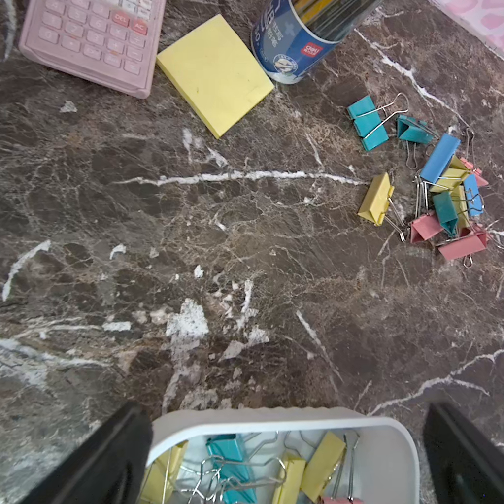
In the image, the sideways direction away from the blue clip located at (444,151) for the gripper is left.
With the camera unmoved, the horizontal direction the yellow clip located at (375,204) must move in to be centred is left.
To line the pink clip located at (424,227) up with the gripper, the robot's other arm would have to move it in this image to the left.
Sliding the blue clip located at (444,151) over to the pink clip located at (424,227) would move it in the image in this vertical direction: down.
